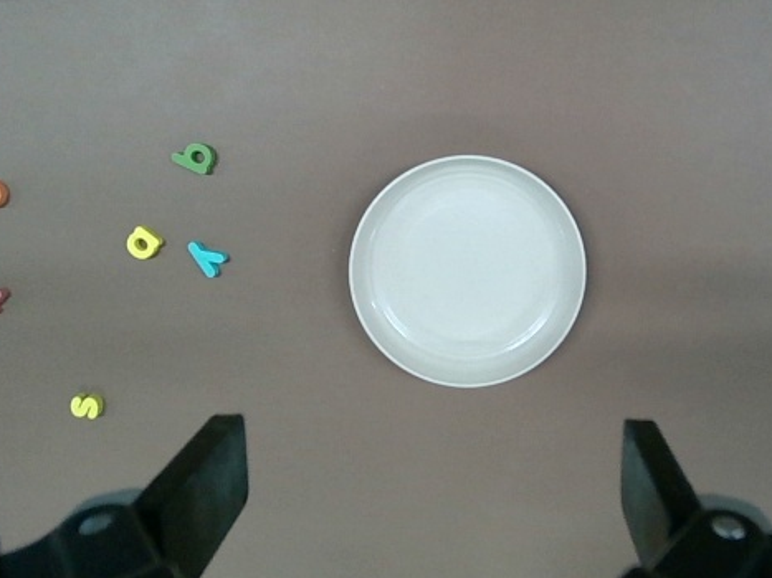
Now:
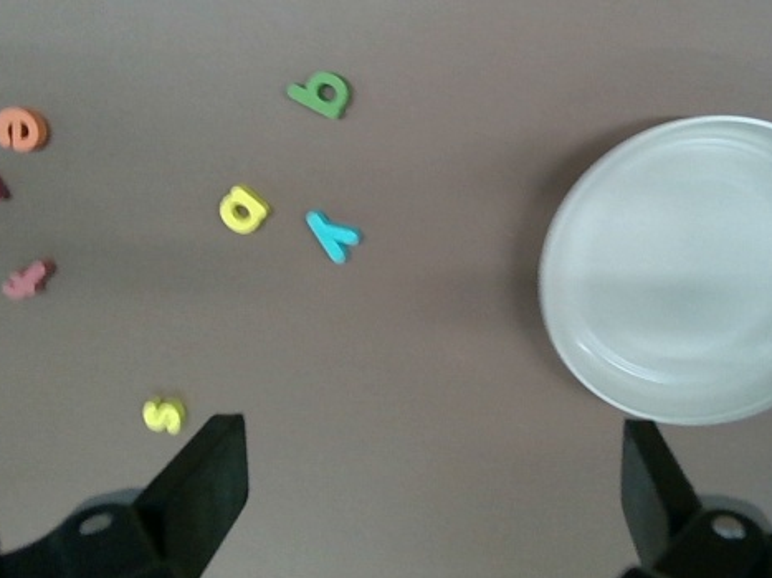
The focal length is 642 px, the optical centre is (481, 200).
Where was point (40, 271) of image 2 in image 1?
out of view
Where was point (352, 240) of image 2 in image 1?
[221, 260]
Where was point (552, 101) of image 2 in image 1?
[354, 155]
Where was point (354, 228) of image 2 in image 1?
[222, 252]
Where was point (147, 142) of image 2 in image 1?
[77, 198]
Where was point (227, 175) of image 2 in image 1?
[132, 219]
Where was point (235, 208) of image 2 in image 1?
[137, 242]
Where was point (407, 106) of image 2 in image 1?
[254, 164]
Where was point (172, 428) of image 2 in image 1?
[92, 415]
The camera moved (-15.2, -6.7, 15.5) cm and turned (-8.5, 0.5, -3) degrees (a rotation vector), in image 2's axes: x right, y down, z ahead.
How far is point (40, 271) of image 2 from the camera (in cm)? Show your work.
In image 1: out of view, so can't triangulate
Depth by eye ≈ 40.2 cm
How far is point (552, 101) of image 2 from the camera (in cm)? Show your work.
In image 1: (354, 155)
Lens distortion: small
Without the rotation = (354, 155) rotated by (8.5, -0.5, 3) degrees = (350, 50)
Disparity in x = 350 - 552 = -202 px
Pixels from centre = 350 - 481 = -131 px
Depth = (focal length * move right - pixels from centre * move ahead) / disparity = (642 * (-15.2) - (-131) * 15.5) / (-202) = (-9758.4 - (-2030.5)) / (-202) = -7727.9 / (-202) = 38.3 cm
